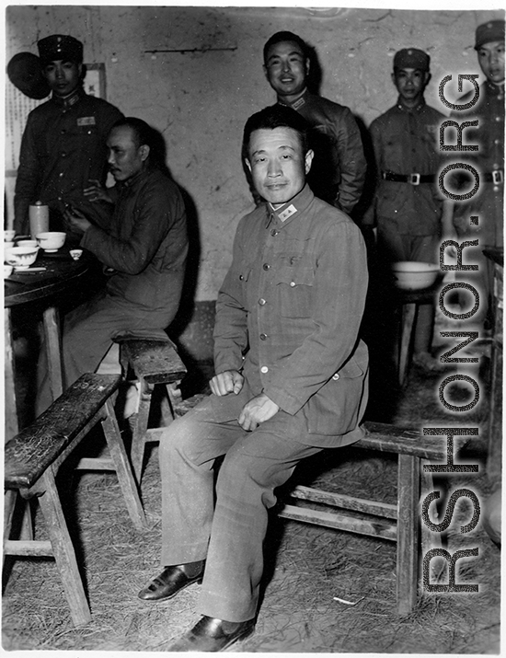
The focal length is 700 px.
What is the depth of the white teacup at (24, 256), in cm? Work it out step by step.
Edge pixels: (6, 257), (37, 257)
True size ≈ 13.3 cm
Size in pixels = 37 - 6 = 31 px
Distance from the camera = focal length * true size / size in pixels = 700 * 13.3 / 31 = 300.3 cm
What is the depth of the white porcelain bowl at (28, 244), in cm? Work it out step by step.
Edge pixels: (16, 243), (38, 244)
True size ≈ 10.3 cm
Size in pixels = sqrt((38 - 16)^2 + (244 - 243)^2) = 22 px
Distance from the camera = focal length * true size / size in pixels = 700 * 10.3 / 22 = 327.7 cm
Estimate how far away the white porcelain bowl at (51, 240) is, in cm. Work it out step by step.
Edge pixels: (36, 239), (65, 239)
True size ≈ 14.8 cm
Size in pixels = 65 - 36 = 29 px
Distance from the camera = focal length * true size / size in pixels = 700 * 14.8 / 29 = 357.2 cm
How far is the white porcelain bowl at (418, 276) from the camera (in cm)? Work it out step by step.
Edge pixels: (392, 270), (439, 270)
True size ≈ 30.8 cm
Size in pixels = 439 - 392 = 47 px
Distance from the camera = focal length * true size / size in pixels = 700 * 30.8 / 47 = 458.7 cm
